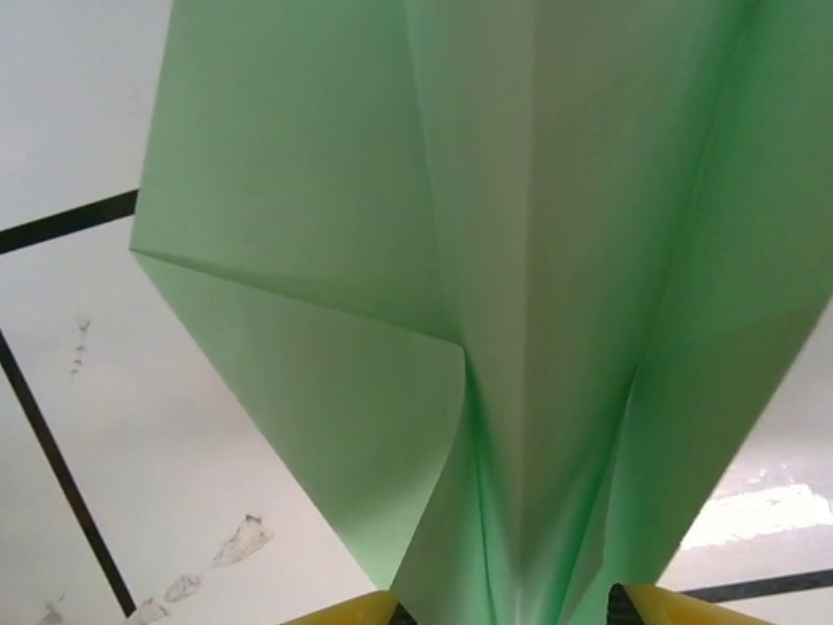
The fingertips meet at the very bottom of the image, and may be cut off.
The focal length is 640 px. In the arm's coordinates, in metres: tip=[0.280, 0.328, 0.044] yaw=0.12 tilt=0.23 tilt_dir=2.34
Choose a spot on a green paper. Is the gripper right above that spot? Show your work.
Green paper: pixel (501, 249)
Spot straight below the gripper: (519, 583)
Error right in the picture ≈ -0.004 m
Error up in the picture ≈ 0.052 m
Picture right, in the arm's axes = (cos(yaw), sin(yaw)) = (cos(0.12), sin(0.12)) = (0.993, 0.120)
Picture up, in the arm's axes = (-sin(yaw), cos(yaw)) = (-0.120, 0.993)
Move = error right × picture right + error up × picture up = -0.004 × (0.993, 0.120) + 0.052 × (-0.120, 0.993) = (-0.010, 0.051) m
Target = tip + move = (0.280, 0.328) + (-0.010, 0.051) = (0.270, 0.379) m
Distance to move = √((-0.010)² + 0.051²) = 0.052 m
Lined up (within 0.02 m)? 0.052 ≥ 0.02, so no
